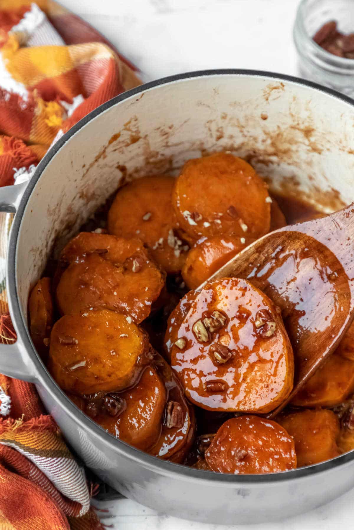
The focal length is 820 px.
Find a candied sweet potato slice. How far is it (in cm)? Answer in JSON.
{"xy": [232, 349], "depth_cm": 35.7}
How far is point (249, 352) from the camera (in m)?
0.356
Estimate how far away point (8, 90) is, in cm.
43.6
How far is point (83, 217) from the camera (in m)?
0.415
